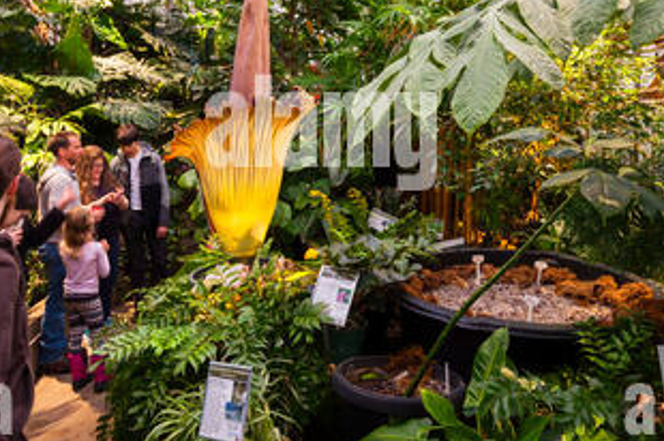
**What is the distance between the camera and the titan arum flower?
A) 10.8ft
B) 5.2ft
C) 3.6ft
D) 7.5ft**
A)

